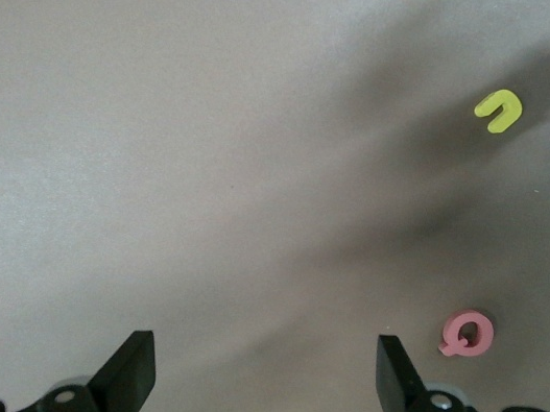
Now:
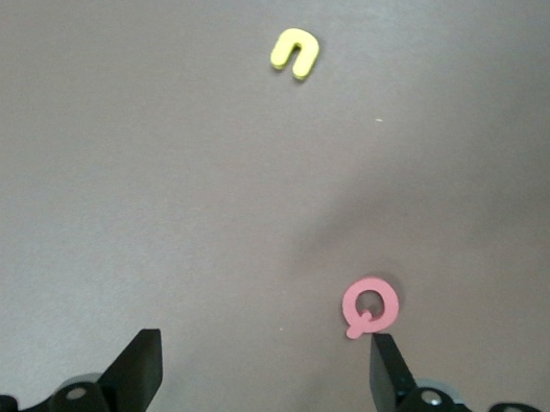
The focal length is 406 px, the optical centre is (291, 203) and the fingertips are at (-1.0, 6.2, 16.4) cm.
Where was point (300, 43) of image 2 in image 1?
[506, 105]
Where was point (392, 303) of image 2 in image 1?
[488, 335]
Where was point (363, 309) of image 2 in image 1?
[461, 335]
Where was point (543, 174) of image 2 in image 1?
out of view
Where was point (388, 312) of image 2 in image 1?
[483, 342]
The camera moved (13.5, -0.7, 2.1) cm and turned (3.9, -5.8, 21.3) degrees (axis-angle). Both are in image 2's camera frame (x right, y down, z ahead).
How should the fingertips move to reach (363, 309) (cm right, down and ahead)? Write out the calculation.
Same point in image 1: (461, 335)
Lens distortion: small
Without the rotation = (461, 335) rotated by (-3.9, 5.8, -21.3) degrees = (560, 289)
Disparity in x = 560 - 363 = 197 px
Pixels from centre = 560 - 291 = 269 px
Depth = (focal length · move right - pixels from centre · move ahead) / disparity = (406 · 13.5 - 269 · 2.1) / 197 = (5481 - 564.9) / 197 = 4916.1 / 197 = 25.0 cm
Right of the camera = (x - centre x) · depth / focal length = (363 - 291) · 25.0 / 406 = 4.4 cm
Down from the camera = (y - centre y) · depth / focal length = (309 - 203) · 25.0 / 406 = 6.5 cm
Offset = (right, down, depth) - fingertips = (4.4, 6.5, 25.0) - (-1.0, 6.2, 16.4) = (5.4, 0.3, 8.6) cm
Would closing now pinch that exact spot? no
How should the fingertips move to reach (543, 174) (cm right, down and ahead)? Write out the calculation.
Same point in image 1: out of view, so can't triangulate
Depth by eye ≈ 23.2 cm
Right of the camera ≈ 14.6 cm
Down from the camera ≈ -1.7 cm
Offset = (right, down, depth) - fingertips = (14.6, -1.7, 23.2) - (-1.0, 6.2, 16.4) = (15.6, -7.9, 6.8) cm
Would closing now pinch that exact spot? no
